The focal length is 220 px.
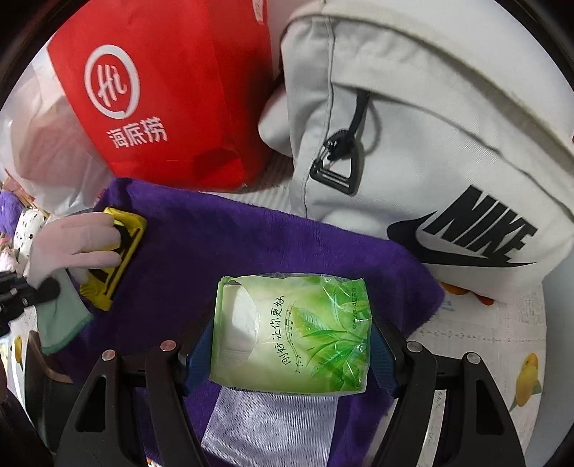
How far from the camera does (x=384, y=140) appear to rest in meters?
0.107

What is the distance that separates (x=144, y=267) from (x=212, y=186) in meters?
0.109

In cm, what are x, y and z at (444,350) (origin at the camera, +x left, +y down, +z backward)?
(-12.8, 8.9, -13.7)

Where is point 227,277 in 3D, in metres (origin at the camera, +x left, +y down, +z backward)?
(0.031, 0.016, -0.104)

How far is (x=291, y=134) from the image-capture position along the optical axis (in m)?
0.150

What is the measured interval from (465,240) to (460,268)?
0.097 feet

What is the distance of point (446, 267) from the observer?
0.135m

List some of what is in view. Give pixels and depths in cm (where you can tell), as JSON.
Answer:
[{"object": "purple towel", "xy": [258, 251], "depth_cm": 18.0}, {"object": "mint-green cuff", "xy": [57, 319]}, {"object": "tissue pack", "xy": [290, 330], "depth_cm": 9.1}, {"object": "translucent mesh pouch", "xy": [272, 423]}, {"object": "pale grey Nike bag", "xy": [448, 143], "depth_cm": 8.8}]

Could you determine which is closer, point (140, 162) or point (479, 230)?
point (479, 230)

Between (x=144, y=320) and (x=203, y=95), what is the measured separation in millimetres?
192

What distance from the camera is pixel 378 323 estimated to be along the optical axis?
3.57 inches

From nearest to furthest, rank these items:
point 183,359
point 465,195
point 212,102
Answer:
1. point 183,359
2. point 465,195
3. point 212,102

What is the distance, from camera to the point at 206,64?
0.346 ft

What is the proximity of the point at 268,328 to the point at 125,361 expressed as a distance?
6.6cm

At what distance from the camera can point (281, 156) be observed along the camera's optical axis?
0.249m

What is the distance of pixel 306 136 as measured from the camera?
0.140 m

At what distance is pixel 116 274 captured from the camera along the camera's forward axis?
16.2cm

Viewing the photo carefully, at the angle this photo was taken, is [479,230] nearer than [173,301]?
Yes
